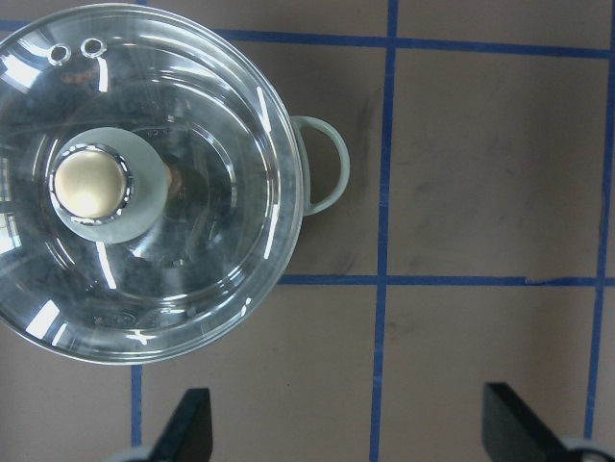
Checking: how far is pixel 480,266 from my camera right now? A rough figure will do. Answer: 46 centimeters.
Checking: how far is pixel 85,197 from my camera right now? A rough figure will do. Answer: 24 centimeters.
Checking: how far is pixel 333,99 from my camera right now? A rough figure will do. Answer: 44 centimeters.
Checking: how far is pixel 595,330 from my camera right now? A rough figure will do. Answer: 47 centimeters.
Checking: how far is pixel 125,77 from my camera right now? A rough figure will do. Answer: 34 centimeters.
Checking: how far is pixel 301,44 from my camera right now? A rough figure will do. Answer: 43 centimeters.
